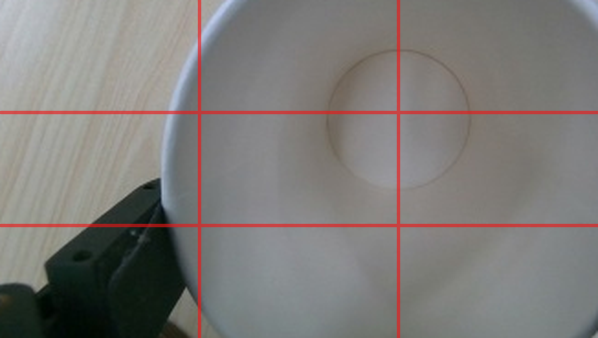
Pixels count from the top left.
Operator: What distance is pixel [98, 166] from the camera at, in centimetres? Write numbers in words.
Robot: twenty centimetres
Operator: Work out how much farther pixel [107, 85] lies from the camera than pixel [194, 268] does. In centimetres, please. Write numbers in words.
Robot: thirteen centimetres
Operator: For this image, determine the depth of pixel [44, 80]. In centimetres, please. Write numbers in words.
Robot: twenty-one centimetres
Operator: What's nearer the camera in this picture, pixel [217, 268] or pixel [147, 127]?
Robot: pixel [217, 268]
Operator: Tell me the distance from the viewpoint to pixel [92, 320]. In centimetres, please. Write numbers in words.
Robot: six centimetres
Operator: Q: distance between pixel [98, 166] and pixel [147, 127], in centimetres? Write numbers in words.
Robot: three centimetres
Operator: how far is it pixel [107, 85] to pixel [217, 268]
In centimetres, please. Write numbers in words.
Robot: sixteen centimetres
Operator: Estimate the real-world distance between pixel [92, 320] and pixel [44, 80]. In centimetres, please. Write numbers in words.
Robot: nineteen centimetres
